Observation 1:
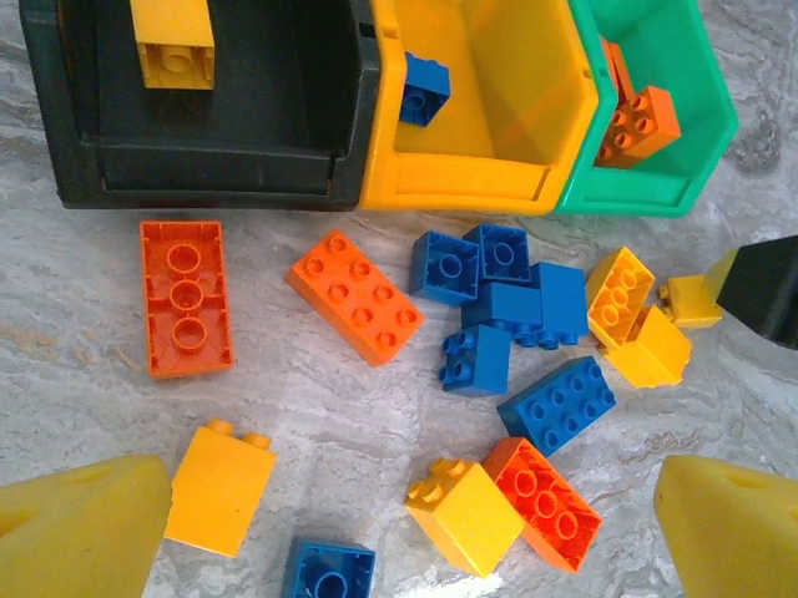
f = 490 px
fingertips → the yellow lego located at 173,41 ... 22 centimetres.
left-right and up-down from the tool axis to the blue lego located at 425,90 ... Right 1 centimetre, up 6 centimetres.
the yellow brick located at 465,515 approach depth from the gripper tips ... 8 centimetres.
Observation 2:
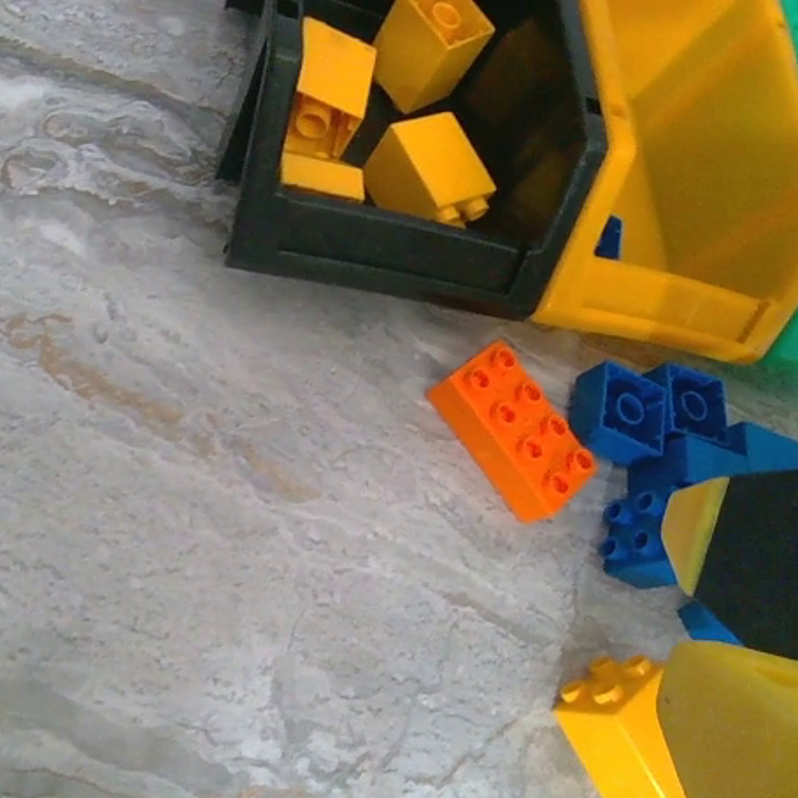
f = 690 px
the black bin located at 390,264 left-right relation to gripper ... Right.
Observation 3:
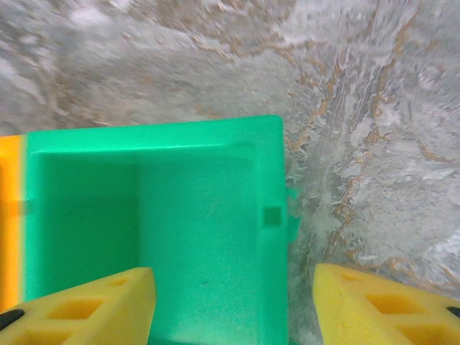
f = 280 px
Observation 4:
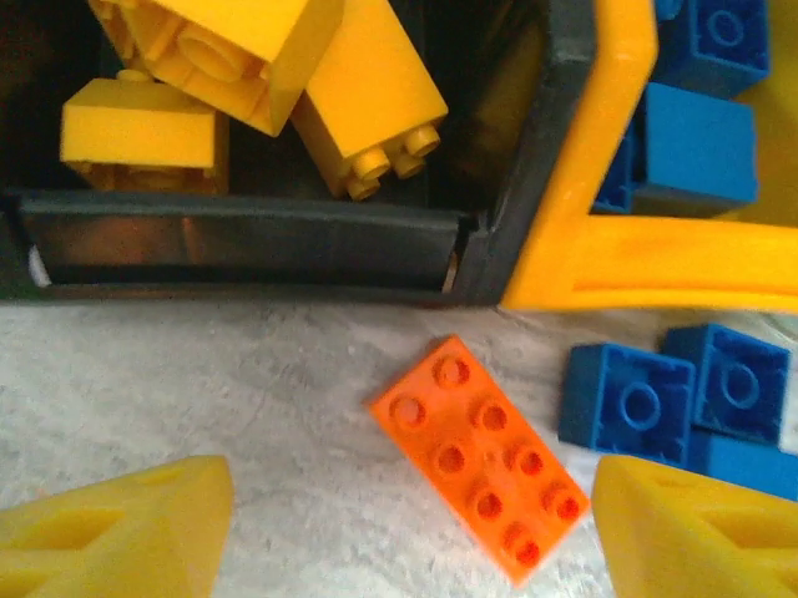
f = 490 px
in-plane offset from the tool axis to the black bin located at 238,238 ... Left 4 centimetres, up 4 centimetres.
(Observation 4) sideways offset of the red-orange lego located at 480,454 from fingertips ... Right 2 centimetres.
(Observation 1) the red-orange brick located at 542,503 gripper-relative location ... Right 7 centimetres, down 13 centimetres, forward 11 centimetres.
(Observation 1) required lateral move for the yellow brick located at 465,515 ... Right.
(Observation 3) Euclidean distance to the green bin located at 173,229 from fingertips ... 10 centimetres.
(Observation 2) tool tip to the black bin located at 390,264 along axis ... 17 centimetres.
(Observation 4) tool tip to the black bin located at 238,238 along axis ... 3 centimetres.
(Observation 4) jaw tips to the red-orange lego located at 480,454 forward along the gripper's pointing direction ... 3 centimetres.
